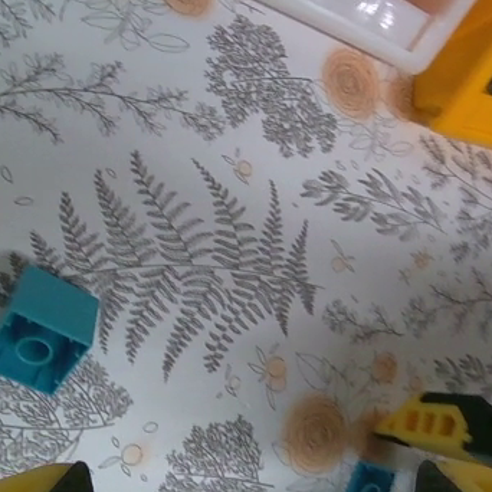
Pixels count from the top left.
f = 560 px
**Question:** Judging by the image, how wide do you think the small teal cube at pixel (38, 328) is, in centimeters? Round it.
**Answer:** 3 cm

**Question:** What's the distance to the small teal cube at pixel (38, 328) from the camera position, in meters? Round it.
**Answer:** 0.20 m

